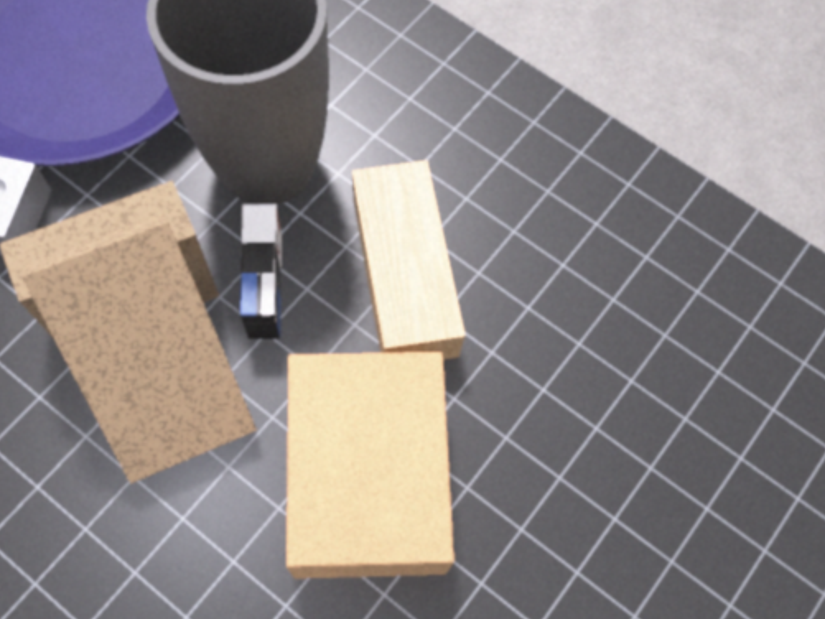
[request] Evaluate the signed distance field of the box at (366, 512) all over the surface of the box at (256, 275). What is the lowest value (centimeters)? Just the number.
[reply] 3
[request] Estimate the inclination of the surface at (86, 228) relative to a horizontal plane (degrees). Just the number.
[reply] 0
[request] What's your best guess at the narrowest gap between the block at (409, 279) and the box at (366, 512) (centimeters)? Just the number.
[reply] 1
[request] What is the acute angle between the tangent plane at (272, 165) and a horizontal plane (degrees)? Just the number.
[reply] 84
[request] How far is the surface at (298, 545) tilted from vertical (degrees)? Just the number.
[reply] 90
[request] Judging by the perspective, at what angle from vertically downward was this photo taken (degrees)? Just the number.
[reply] 24
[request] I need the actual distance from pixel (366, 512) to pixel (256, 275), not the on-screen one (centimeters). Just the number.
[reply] 16
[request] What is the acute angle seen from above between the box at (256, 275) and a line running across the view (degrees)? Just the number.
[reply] 87
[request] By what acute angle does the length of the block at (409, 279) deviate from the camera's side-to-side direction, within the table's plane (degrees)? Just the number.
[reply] 80
